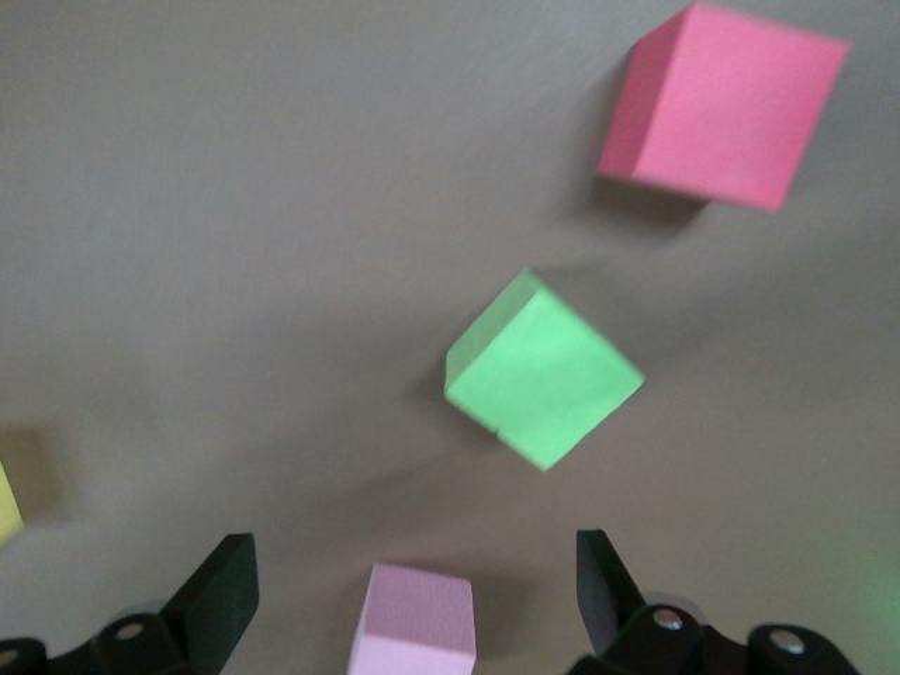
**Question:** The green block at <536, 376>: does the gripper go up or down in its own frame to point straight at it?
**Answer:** up

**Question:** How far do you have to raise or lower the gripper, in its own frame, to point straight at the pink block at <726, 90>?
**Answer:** 5.7 inches up

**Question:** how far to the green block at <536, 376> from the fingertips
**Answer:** 3.5 inches

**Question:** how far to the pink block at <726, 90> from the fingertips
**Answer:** 7.5 inches

